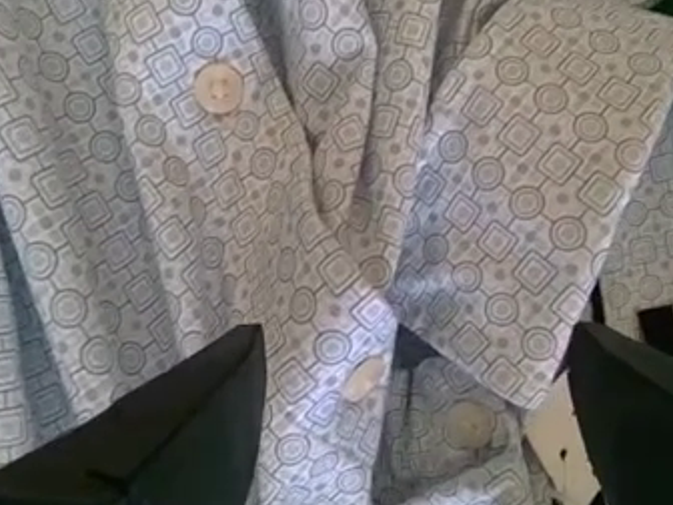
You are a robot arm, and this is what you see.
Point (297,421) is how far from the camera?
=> About 6.1 in.
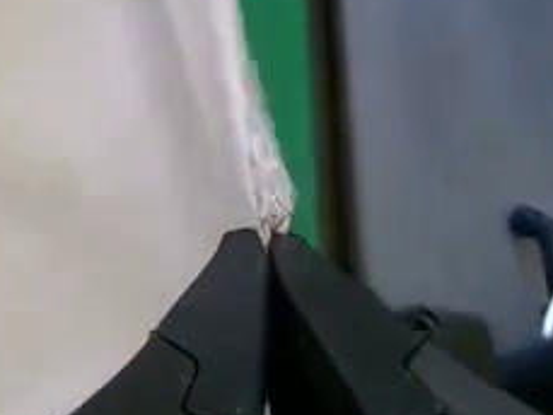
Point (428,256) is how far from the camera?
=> About 55.2 in.
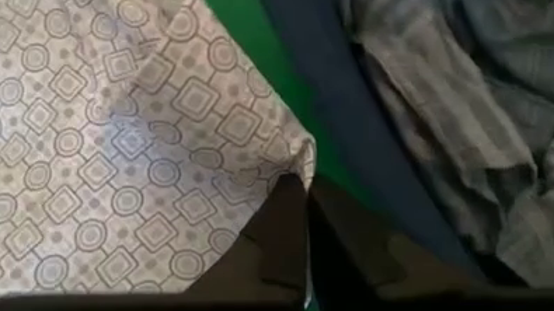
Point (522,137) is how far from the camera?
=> About 10.3 in.
